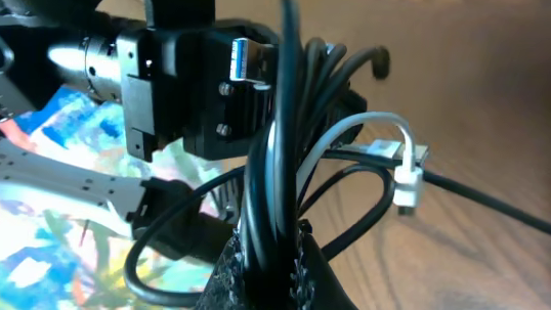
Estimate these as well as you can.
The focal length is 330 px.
Prompt: How do the surface at (x=218, y=136) and the surface at (x=385, y=5) compare, which is closer to the camera?
Response: That's the surface at (x=218, y=136).

Prompt: Guess how far the surface at (x=41, y=30) is from the lens.
Response: Roughly 0.189 m.

Prompt: So how far away from us is the surface at (x=358, y=86) in this picture?
Response: 0.447 m from the camera.

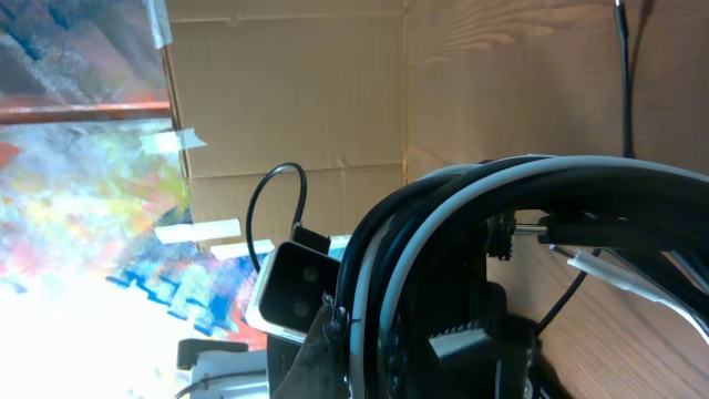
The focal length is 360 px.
Prompt: How do the surface at (x=239, y=255) and the surface at (x=266, y=49) compare, which is closer to the camera?
Response: That's the surface at (x=266, y=49).

Prompt: Guess how far the surface at (x=132, y=41) is from the lens.
Response: Roughly 0.841 m.

Prompt: So how far away from us is the surface at (x=215, y=259) in this picture?
Response: 1.024 m from the camera.

